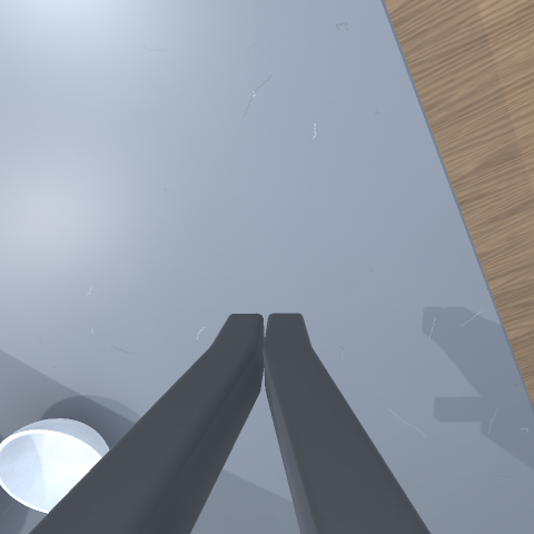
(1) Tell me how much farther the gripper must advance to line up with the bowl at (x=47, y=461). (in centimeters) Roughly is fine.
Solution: 13cm.
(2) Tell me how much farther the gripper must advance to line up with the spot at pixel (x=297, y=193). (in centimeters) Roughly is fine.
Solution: 14cm.
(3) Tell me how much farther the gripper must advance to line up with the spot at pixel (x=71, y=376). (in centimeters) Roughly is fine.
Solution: 14cm.
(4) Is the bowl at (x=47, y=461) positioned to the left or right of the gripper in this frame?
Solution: Left.
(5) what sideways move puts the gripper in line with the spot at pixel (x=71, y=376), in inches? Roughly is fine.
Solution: Left by 6in.
